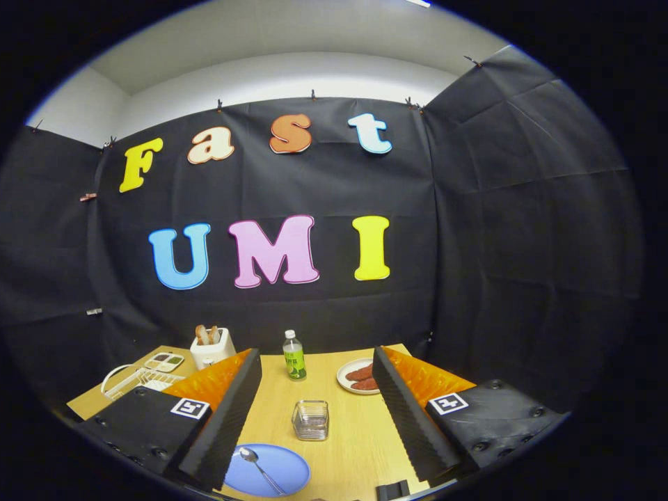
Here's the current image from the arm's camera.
Roughly how far is the spot at (355, 157) from the spot at (454, 289) in the actual scene? [mm]
That's roughly 814 mm.
Roughly how far is the spot at (374, 141) from the spot at (174, 304) in the actual scene? [mm]
That's roughly 1264 mm.
Roughly how far is the spot at (380, 293) from the spot at (233, 393) in the actual scene? [mm]
That's roughly 931 mm.
does the spot at (454, 289) sit further than 1300 mm away from the lens
No.
Would the spot at (380, 293) be more than 600 mm from the camera in this shot?
Yes.
150 mm: is the spot at (233, 393) farther than that from the camera?
No.
Let me know the depth of the spot at (174, 304). [mm]
The depth is 813 mm.
Depth reading at the spot at (355, 157)? [mm]
I'd estimate 937 mm.
